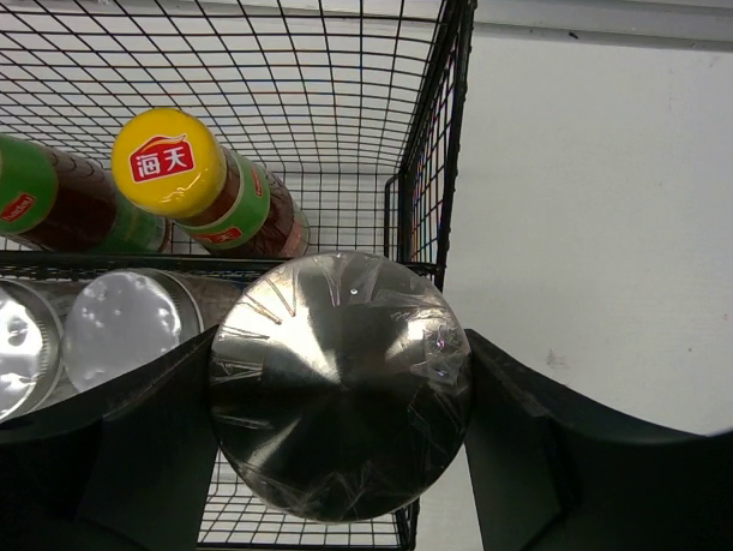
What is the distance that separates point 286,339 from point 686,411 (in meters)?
0.377

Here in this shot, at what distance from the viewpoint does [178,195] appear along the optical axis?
5.57 inches

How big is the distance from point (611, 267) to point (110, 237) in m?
0.351

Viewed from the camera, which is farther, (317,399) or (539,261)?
(539,261)

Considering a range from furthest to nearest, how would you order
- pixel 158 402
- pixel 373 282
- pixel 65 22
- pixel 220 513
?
pixel 65 22 > pixel 220 513 > pixel 373 282 > pixel 158 402

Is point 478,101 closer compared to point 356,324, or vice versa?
point 356,324

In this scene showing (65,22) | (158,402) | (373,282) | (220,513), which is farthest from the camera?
(65,22)

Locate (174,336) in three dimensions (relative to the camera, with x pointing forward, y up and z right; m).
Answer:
(0.163, -0.021, -0.067)

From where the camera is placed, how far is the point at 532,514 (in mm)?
80

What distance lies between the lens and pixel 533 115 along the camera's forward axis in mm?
376

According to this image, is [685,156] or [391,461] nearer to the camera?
[391,461]

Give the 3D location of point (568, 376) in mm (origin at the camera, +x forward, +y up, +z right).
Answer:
(361, -78, 156)

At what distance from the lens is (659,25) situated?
388mm

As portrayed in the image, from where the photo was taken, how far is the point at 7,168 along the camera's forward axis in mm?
177

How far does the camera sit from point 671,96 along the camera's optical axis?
37.9cm

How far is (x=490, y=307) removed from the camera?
36.5 cm

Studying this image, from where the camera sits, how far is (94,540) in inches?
2.93

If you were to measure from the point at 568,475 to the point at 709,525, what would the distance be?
0.023 metres

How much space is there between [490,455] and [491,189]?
0.295 metres

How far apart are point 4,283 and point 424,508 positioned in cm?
30.8

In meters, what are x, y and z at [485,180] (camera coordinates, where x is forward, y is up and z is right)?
(0.372, 0.075, 0.094)

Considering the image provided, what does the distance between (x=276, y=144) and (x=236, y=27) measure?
0.107 m

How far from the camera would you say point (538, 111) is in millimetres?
377
